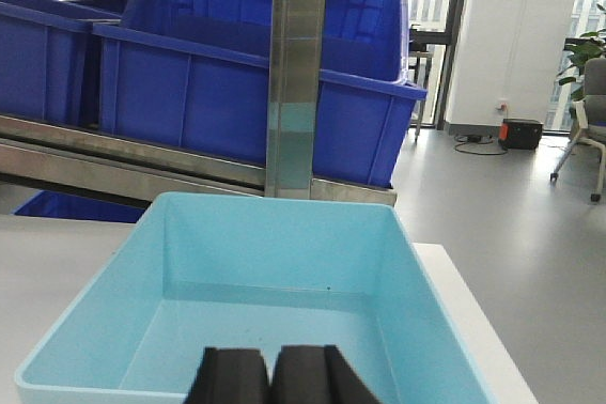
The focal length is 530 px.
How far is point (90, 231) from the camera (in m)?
0.704
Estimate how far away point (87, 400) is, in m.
0.265
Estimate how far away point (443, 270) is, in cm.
65.1
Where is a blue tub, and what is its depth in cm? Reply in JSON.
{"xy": [275, 247], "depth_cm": 55.9}
